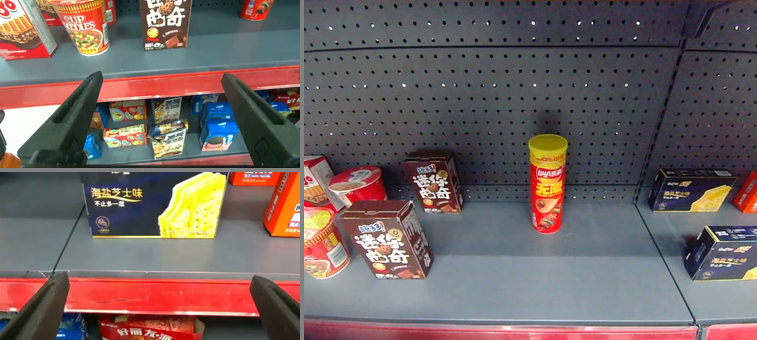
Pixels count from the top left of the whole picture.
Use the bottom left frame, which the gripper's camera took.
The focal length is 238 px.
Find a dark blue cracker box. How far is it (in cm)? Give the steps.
Location: (157, 194)
Edges: (84, 198), (222, 198)
Apparent size = 222 − 84 = 138 px
Actual size ≈ 16.9 cm
Distance = focal length × actual size / apparent size = 238 × 16.9 / 138 = 29.1 cm
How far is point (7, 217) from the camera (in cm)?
37.2
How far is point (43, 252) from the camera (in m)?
0.307
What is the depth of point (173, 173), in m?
0.265
